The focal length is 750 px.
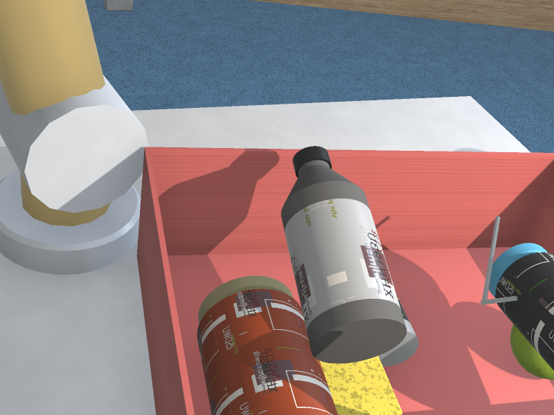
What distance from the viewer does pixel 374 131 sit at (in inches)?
37.59

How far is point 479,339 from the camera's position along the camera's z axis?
0.676 meters

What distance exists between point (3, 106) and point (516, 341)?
0.468 meters

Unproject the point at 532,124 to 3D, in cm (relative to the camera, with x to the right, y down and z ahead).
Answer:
(95.6, -30.9, 281.6)

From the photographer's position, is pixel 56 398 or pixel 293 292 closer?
pixel 56 398

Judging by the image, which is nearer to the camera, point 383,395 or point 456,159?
point 383,395

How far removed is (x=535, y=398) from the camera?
2.067ft

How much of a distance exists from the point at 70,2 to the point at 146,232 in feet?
0.616

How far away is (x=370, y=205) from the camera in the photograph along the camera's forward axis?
715 millimetres

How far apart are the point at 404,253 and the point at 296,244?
9.43 inches

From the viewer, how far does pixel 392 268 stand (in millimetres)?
737

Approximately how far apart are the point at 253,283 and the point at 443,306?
224 millimetres

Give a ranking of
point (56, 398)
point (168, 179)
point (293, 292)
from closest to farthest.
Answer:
point (56, 398) → point (168, 179) → point (293, 292)

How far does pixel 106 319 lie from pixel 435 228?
13.16 inches

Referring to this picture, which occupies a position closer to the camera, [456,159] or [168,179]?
[168,179]

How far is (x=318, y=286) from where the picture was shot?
0.518 meters

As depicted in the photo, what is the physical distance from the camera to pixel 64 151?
0.589 meters

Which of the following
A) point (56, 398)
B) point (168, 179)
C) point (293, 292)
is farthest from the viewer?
point (293, 292)

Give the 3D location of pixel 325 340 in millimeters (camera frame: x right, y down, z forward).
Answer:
(33, 90, 510)

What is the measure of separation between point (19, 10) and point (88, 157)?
12.9 cm

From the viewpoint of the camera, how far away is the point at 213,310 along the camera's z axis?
0.555 m

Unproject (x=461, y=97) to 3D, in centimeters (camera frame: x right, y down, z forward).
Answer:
(26.2, -15.6, 107.2)

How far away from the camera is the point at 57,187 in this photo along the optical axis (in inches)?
23.85
